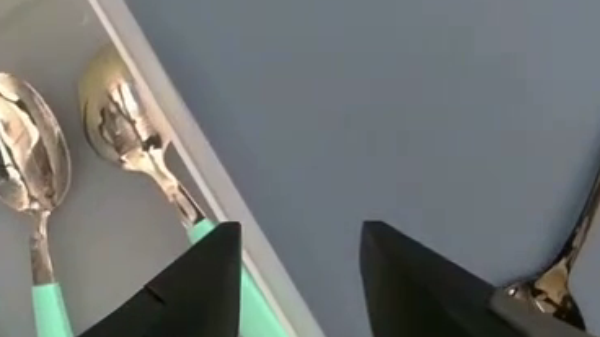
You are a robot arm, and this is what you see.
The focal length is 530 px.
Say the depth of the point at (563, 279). Approx. 20.3 cm.
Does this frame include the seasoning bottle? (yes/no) No.
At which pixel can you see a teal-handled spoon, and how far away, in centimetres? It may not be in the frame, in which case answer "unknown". (144, 139), 20.1 cm
